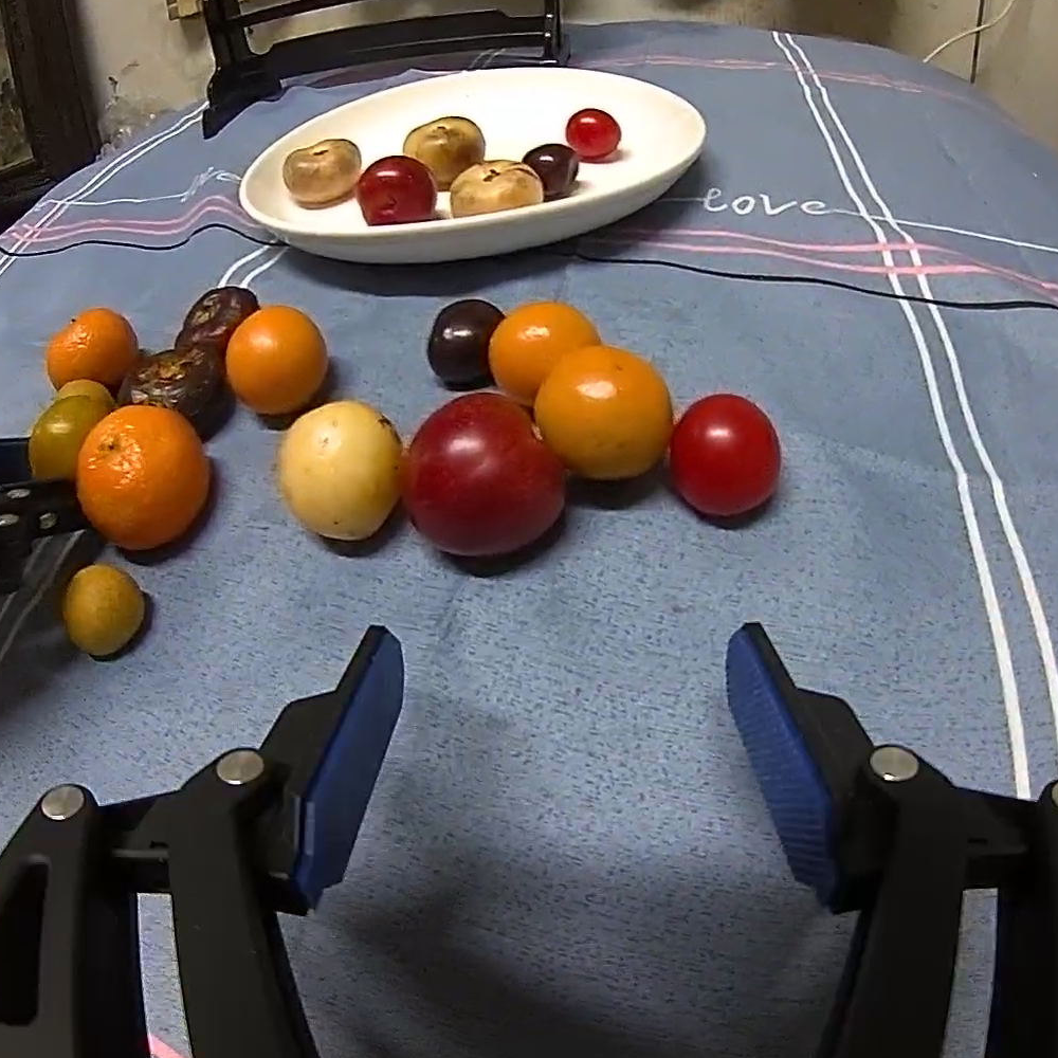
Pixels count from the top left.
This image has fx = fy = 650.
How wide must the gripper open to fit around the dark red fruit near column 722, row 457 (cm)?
approx. 3.0 centimeters
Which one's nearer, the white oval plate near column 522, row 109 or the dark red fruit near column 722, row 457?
the dark red fruit
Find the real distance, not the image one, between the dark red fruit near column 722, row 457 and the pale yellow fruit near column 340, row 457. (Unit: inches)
approx. 3.9 inches
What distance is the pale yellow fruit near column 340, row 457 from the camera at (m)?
approx. 0.161 meters
